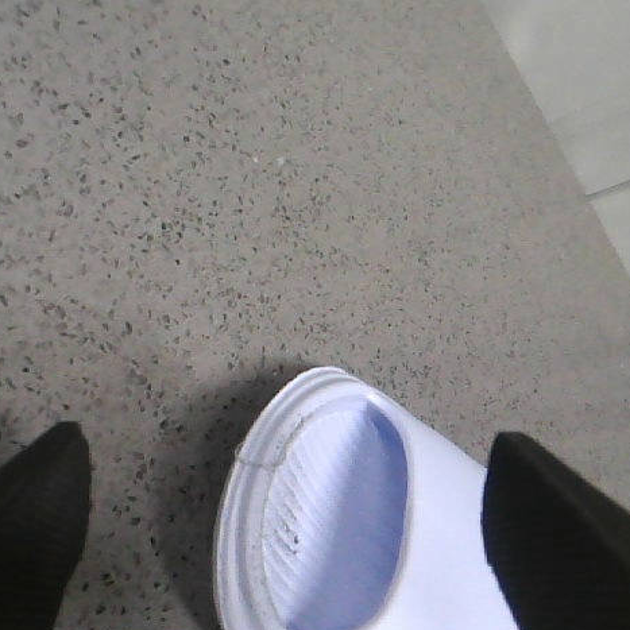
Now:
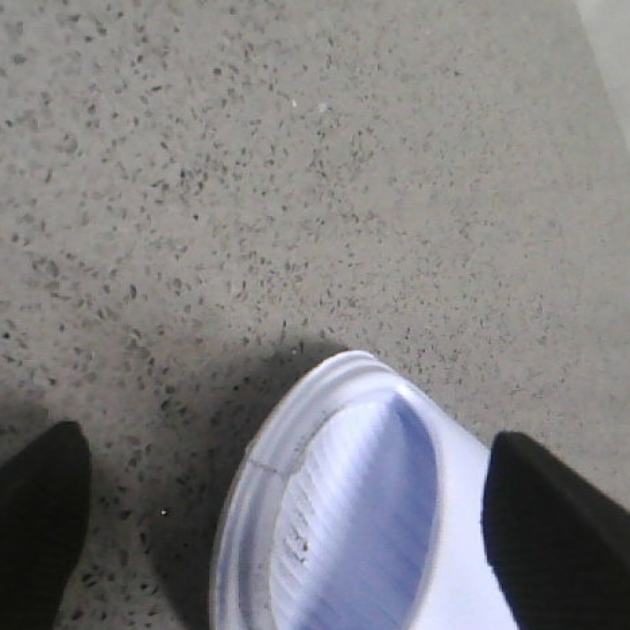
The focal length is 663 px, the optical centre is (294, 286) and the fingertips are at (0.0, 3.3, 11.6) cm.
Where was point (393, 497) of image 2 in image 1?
[373, 495]
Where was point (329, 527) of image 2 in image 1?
[317, 524]
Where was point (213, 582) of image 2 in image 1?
[215, 568]
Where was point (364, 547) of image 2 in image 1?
[350, 541]
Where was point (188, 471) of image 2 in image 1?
[188, 482]
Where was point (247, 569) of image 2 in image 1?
[243, 551]
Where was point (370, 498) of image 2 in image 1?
[352, 498]
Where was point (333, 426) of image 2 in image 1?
[312, 430]
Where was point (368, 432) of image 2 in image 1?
[346, 437]
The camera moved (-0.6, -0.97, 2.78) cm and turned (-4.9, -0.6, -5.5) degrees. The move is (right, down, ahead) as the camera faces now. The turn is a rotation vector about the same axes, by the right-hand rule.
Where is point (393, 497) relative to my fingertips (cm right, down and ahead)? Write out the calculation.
Same point in image 1: (373, 495)
Lens distortion: small
Corrected for the turn = (373, 495) rotated by (4.9, 0.6, 5.5) degrees = (361, 441)
Parallax in y = 441 - 497 = -56 px
Pixels from centre = 441 - 286 = 155 px
Depth = (focal length · move down - pixels from centre · move ahead) / parallax = (663 · (-0.97) - 155 · 2.78) / (-56) = (-643.11 - 430.9) / (-56) = -1074.01 / (-56) = 19.2 cm
Right of the camera = (x - centre x) · depth / focal length = (393 - 294) · 19.2 / 663 = 2.9 cm
Down from the camera = (y - centre y) · depth / focal length = (497 - 286) · 19.2 / 663 = 6.1 cm
From the fingertips = (right, down, depth) - fingertips = (2.9, 6.1, 19.2) - (0.0, 3.3, 11.6) = (2.9, 2.8, 7.6) cm
Is that point where the fingertips would close? no
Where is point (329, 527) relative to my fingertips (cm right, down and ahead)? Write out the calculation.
Same point in image 1: (317, 524)
Lens distortion: small
Corrected for the turn = (317, 524) rotated by (4.9, 0.6, 5.5) degrees = (304, 463)
Parallax in y = 463 - 527 = -64 px
Pixels from centre = 463 - 286 = 177 px
Depth = (focal length · move down - pixels from centre · move ahead) / parallax = (663 · (-0.97) - 177 · 2.78) / (-64) = (-643.11 - 492.06) / (-64) = -1135.17 / (-64) = 17.7 cm
Right of the camera = (x - centre x) · depth / focal length = (329 - 294) · 17.7 / 663 = 0.9 cm
Down from the camera = (y - centre y) · depth / focal length = (527 - 286) · 17.7 / 663 = 6.4 cm
From the fingertips = (right, down, depth) - fingertips = (0.9, 6.4, 17.7) - (0.0, 3.3, 11.6) = (0.9, 3.1, 6.1) cm
Is that point where the fingertips would close? no
